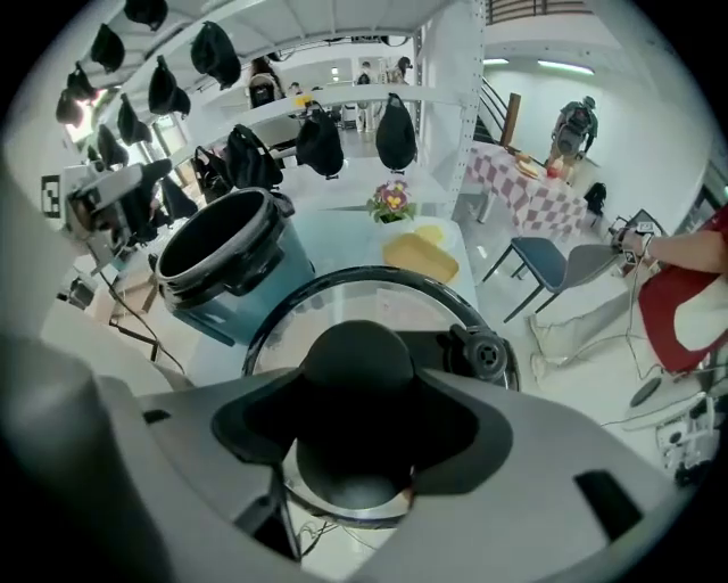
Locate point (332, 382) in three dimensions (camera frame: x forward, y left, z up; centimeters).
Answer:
(9.6, 1.8, -5.8)

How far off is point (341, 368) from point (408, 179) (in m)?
0.931

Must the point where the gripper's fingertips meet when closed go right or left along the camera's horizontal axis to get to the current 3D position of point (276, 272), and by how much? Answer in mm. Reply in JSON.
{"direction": "left", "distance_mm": 114}

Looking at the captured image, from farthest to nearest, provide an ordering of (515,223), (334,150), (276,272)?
(515,223)
(334,150)
(276,272)

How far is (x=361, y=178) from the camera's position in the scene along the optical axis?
2.541 ft

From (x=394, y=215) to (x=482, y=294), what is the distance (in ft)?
3.487

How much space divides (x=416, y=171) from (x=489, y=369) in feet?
3.456

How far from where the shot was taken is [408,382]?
0.307 ft

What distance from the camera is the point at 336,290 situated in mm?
160

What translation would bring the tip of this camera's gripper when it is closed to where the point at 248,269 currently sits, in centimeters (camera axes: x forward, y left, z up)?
(6.7, 12.2, 7.3)

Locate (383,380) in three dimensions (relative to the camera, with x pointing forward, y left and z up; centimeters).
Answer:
(9.5, -1.3, -5.7)

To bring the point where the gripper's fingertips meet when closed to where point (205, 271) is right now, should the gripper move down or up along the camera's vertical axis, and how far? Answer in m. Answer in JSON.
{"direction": "up", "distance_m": 0.071}

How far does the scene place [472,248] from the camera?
51.64 inches

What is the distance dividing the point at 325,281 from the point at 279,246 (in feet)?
0.288

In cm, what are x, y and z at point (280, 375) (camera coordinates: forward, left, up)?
(8.7, 4.7, -5.1)

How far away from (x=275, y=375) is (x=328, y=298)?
0.279 feet

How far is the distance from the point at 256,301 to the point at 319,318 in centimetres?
12.5

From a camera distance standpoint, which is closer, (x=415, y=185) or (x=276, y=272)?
(x=276, y=272)

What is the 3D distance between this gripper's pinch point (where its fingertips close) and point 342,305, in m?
0.062

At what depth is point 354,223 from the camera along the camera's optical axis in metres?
0.524

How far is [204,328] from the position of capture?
203 millimetres

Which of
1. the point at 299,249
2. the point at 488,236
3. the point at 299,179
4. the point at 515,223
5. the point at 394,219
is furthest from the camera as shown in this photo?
the point at 488,236

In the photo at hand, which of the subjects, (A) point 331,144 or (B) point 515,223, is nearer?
(A) point 331,144

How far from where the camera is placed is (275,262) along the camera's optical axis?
18.7 centimetres

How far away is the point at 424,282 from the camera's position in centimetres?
15.3

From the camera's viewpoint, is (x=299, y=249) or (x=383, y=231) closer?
(x=299, y=249)

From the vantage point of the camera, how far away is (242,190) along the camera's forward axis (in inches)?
10.32
